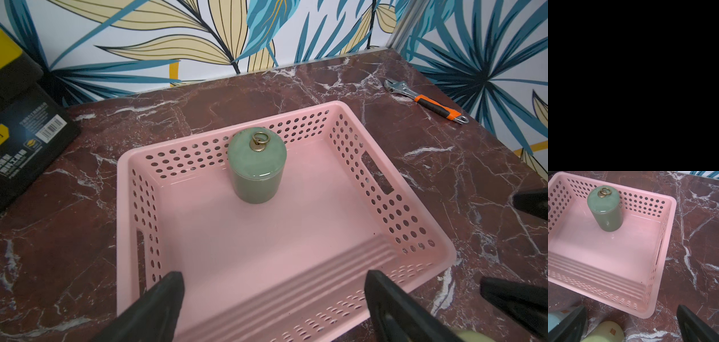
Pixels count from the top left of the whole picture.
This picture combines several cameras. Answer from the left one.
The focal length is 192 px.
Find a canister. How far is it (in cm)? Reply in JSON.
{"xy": [256, 169], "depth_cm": 24.0}
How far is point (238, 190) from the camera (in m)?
0.29
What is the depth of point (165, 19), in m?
0.36
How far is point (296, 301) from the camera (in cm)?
25.0
